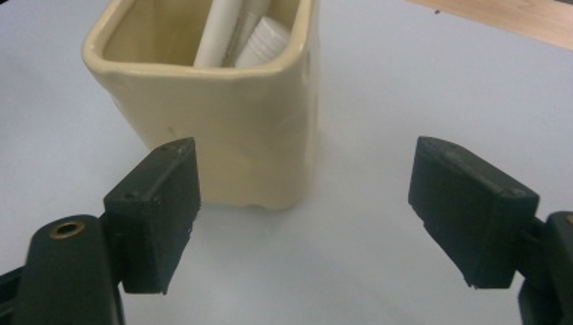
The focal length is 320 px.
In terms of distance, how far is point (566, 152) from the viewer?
0.654 ft

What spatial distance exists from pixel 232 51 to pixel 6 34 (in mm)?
311

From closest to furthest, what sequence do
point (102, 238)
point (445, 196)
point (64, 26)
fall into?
point (102, 238) < point (445, 196) < point (64, 26)

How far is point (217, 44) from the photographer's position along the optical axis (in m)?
0.142

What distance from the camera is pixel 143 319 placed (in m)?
0.162

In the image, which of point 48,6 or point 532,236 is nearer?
point 532,236

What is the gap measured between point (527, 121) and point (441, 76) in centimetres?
6.4

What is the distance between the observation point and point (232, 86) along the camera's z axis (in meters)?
0.102

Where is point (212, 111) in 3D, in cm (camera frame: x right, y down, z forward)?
(-2.7, -1.8, 11.3)

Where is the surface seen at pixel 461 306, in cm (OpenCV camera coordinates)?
(8.7, 7.1, 15.7)

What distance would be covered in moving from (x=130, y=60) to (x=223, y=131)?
0.054 metres

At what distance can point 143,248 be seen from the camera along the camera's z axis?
0.071 m

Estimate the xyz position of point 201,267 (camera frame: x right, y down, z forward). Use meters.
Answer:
(-0.047, 0.058, 0.175)

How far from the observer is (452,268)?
0.547 ft

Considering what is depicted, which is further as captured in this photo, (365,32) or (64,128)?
(365,32)

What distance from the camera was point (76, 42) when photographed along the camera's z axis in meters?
0.294

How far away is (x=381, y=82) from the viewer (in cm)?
24.1

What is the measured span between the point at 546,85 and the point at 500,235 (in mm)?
219

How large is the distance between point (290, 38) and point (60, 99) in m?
0.239

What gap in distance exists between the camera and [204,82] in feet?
0.334

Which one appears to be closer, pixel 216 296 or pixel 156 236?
pixel 156 236

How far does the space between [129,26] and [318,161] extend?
12.9 cm

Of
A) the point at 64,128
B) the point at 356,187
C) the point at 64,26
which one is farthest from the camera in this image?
the point at 64,26
